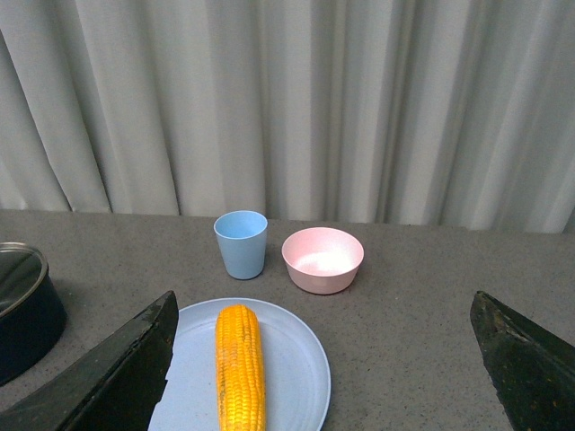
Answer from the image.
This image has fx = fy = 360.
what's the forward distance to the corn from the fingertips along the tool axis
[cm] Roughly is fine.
13 centimetres.
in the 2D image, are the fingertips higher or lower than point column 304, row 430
Higher.
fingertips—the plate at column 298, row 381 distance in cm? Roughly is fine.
31 centimetres.
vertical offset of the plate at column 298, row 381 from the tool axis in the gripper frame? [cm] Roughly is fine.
Down by 27 centimetres.
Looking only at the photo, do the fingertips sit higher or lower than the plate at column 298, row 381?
Higher.
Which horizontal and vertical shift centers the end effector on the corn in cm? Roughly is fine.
Left by 5 centimetres, down by 23 centimetres.
